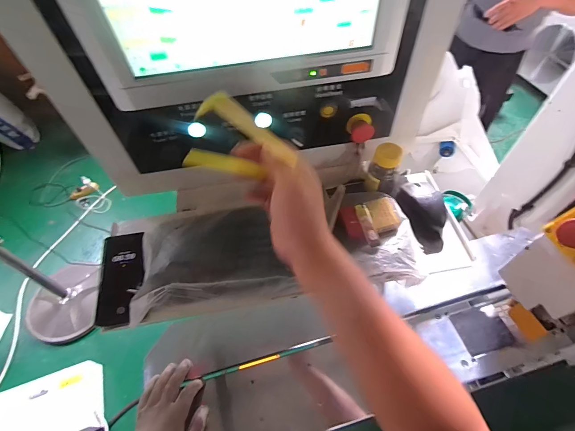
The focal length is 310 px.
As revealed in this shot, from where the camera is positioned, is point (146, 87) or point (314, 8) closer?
point (314, 8)

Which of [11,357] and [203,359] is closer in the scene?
[203,359]

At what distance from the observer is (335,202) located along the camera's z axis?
54.8cm

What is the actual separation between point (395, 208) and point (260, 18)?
0.365 meters

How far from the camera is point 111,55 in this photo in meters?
0.402

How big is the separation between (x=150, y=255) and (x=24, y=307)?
1.428m

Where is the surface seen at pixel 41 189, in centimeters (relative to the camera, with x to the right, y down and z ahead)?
(-141.6, -15.0, 178.4)

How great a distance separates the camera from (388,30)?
0.427 metres

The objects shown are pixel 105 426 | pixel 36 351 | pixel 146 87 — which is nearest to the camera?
pixel 146 87

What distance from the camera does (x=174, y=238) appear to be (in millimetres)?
517

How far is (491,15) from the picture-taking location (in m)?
1.163

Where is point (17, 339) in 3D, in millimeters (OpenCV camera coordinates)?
(-1205, 554, 1383)

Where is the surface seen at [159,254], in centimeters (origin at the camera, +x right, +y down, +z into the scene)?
(-20.5, 6.3, 49.7)

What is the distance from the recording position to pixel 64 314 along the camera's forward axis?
137.4 cm

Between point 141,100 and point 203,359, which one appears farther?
point 203,359

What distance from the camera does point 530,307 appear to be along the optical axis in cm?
54.9

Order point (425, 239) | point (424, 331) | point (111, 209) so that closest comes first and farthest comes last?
point (425, 239)
point (424, 331)
point (111, 209)

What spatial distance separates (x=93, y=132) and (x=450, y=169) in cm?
154.0

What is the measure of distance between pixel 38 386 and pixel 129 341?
13.39 inches

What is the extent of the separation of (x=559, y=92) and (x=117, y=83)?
3.181ft

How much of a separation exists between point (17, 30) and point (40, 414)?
1.365m

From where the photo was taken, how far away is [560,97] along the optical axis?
0.755 m

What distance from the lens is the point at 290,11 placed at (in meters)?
0.400
